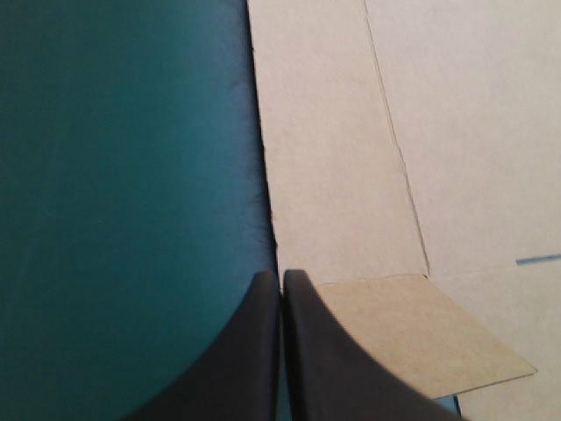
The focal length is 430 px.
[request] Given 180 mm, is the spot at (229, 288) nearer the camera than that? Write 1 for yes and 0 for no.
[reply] 0
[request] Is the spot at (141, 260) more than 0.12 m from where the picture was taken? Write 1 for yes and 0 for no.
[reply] 1
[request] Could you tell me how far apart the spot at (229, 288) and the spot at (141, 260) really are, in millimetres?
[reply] 57 mm.
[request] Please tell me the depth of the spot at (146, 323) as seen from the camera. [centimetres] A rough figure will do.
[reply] 26 cm.
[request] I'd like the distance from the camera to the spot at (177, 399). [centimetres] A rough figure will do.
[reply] 6 cm.
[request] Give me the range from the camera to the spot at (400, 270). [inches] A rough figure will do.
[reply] 11 in.
